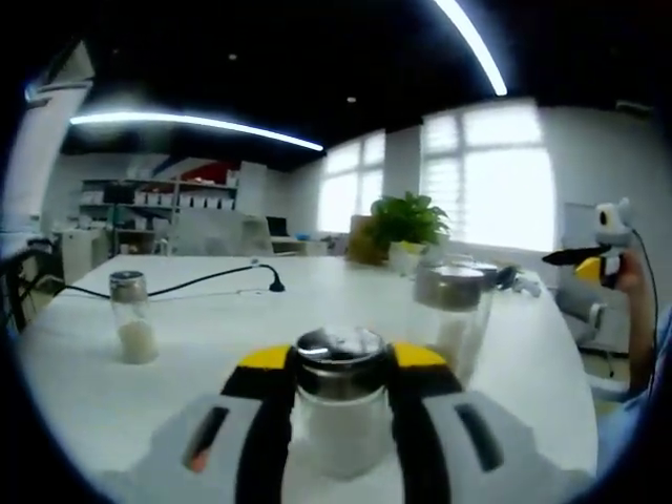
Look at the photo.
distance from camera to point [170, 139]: 3.4 metres.
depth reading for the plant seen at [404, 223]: 0.9 metres.
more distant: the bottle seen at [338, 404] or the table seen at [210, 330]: The table.
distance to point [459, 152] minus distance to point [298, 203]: -2.9 metres.
